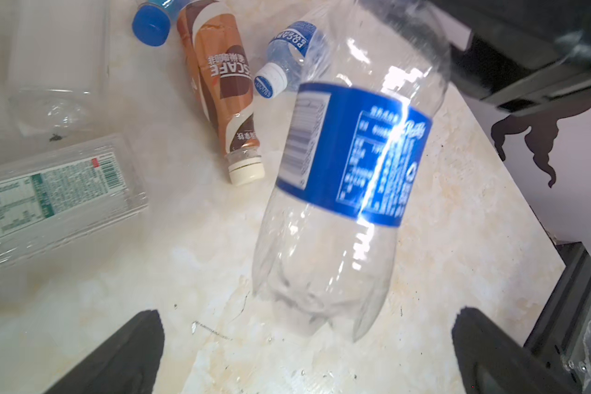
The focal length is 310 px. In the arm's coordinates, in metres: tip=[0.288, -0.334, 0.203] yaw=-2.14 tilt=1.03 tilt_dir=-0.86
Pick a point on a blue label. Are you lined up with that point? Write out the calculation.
Blue label: at (357, 135)
Going straight down, the gripper lands at: (198, 333)
Error right in the picture ≈ 0.010 m
Error up in the picture ≈ 0.055 m
Picture right, in the arm's axes = (cos(yaw), sin(yaw)) = (cos(-2.14), sin(-2.14)) = (-0.539, -0.842)
Picture up, in the arm's axes = (-sin(yaw), cos(yaw)) = (0.842, -0.539)
Move = error right * picture right + error up * picture up = 0.010 * (-0.539, -0.842) + 0.055 * (0.842, -0.539) = (0.041, -0.038) m
New position = tip + move = (0.288, -0.334) + (0.041, -0.038) = (0.329, -0.372) m
Length of the move = sqrt(0.041^2 + (-0.038)^2) = 0.056 m
Lined up (within 0.02 m)? 0.056 >= 0.02, so no
